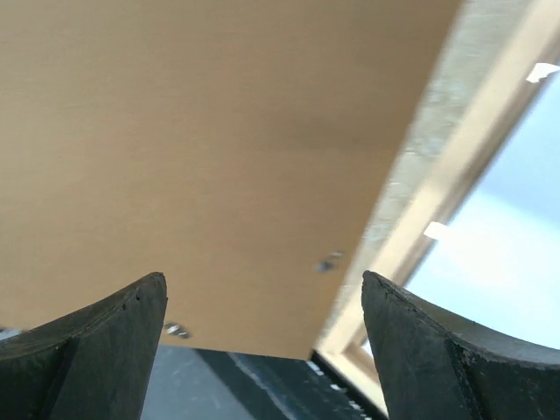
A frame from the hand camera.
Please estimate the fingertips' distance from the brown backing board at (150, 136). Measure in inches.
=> about 4.5 inches
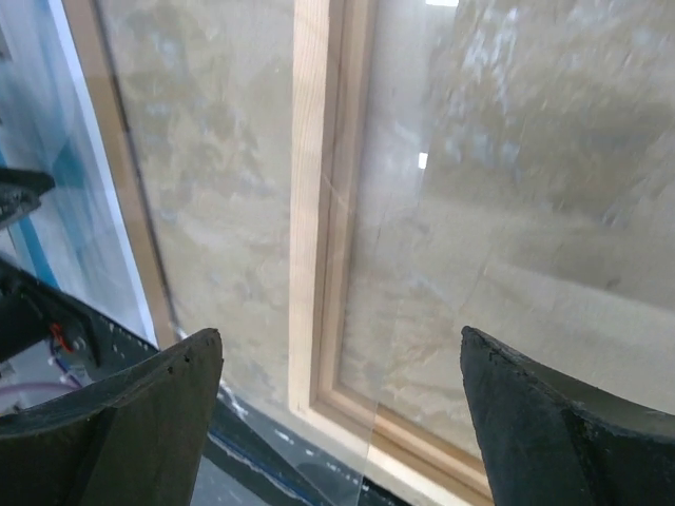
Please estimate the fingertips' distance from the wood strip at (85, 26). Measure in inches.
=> about 8.9 inches
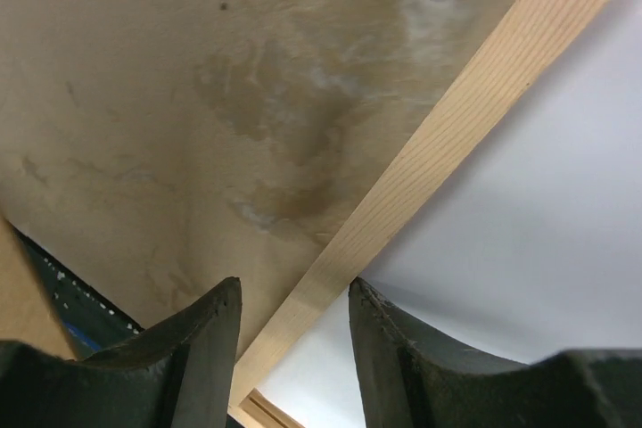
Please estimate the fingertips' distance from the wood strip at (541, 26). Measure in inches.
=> about 4.3 inches
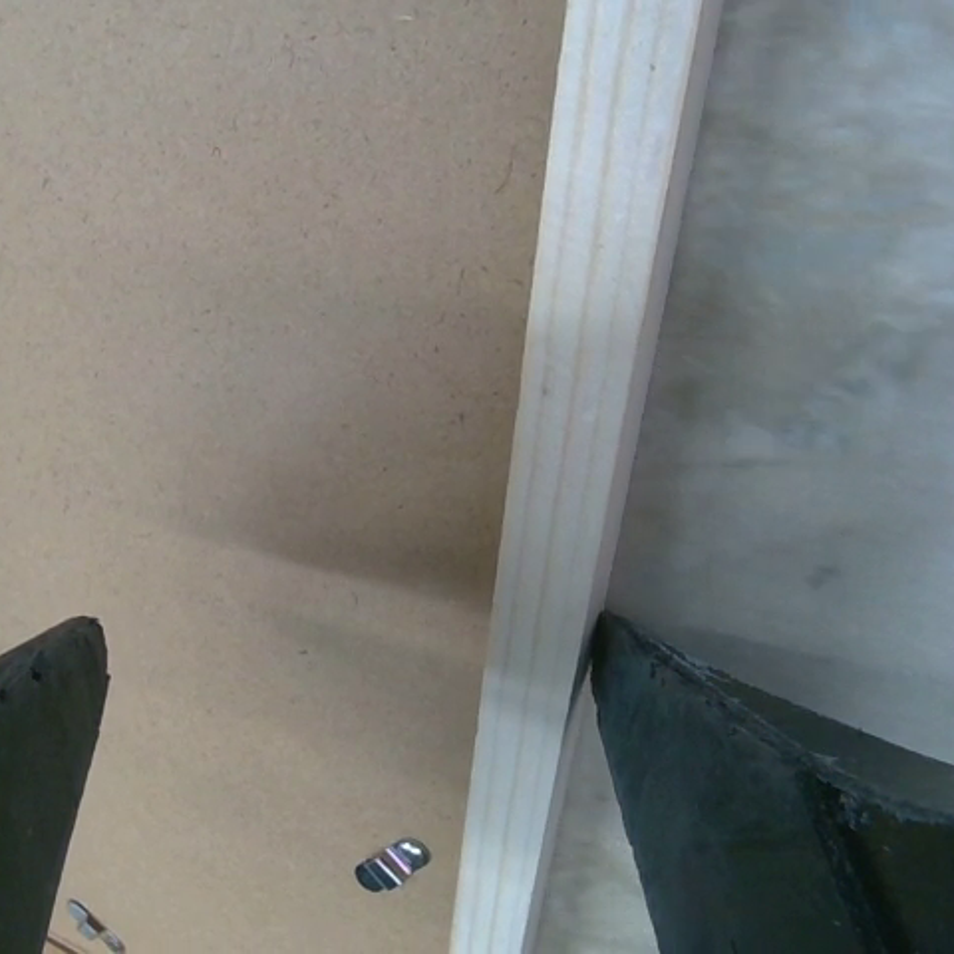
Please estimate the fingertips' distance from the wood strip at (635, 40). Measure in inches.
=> about 3.9 inches
